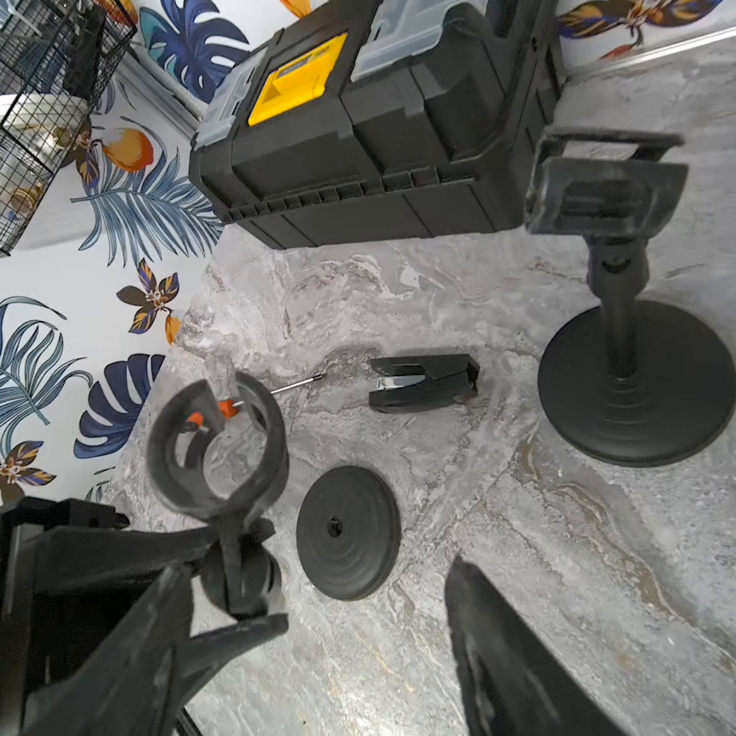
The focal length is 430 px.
Give your best guess for how wide the black stapler at <420, 383> is. Use cm. Return JSON.
=> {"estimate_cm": 4.7}
How far away from the viewer does the black stapler at <420, 383> sit? Use cm. Return JSON.
=> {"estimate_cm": 39.0}
From the black stapler at <420, 383>, how far is the smaller black disc at <348, 526>? Use cm. Return JSON.
=> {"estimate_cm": 13.8}
Depth of the smaller black disc at <348, 526> from the viewer? Use cm. Return JSON.
=> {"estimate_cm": 38.9}
